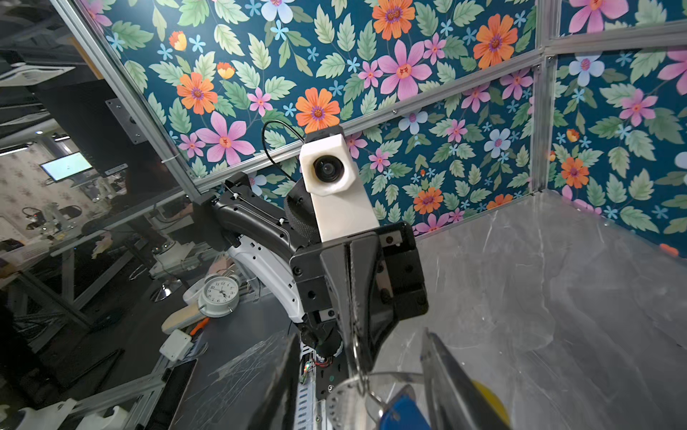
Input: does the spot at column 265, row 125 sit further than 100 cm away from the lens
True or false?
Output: false
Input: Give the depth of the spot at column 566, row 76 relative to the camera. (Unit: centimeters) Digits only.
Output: 63.7
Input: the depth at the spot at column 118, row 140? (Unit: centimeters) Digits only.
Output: 66.4
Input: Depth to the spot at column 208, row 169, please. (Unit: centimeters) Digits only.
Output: 67.1
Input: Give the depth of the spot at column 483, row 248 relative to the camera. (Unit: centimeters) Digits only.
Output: 67.9
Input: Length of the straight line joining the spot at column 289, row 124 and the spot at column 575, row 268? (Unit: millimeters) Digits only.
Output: 770
